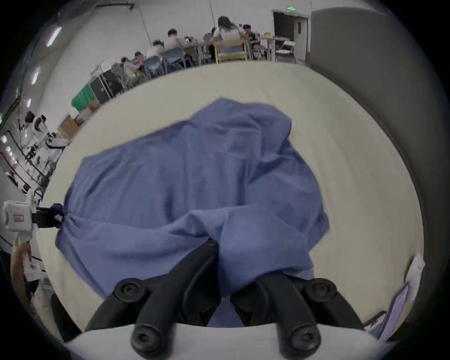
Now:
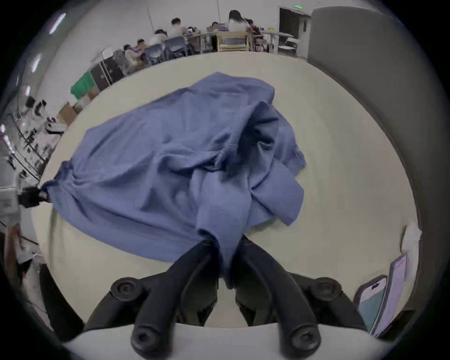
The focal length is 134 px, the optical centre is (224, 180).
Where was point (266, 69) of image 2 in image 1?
[270, 80]
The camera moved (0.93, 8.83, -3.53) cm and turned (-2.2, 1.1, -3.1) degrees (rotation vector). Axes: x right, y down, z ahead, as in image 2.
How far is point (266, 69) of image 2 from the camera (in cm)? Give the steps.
Same point in image 1: (270, 80)
Lens distortion: too large to triangulate
Estimated depth: about 42.1 cm
